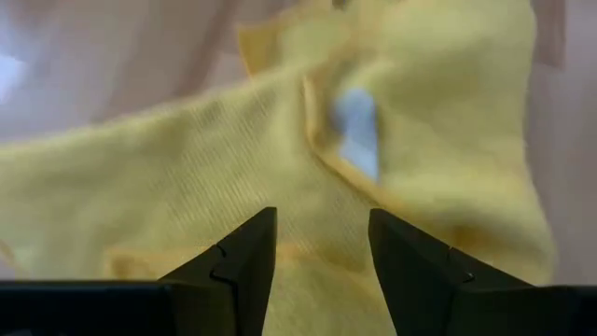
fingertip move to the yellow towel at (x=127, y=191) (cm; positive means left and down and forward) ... 8.8, -0.1, 2.6
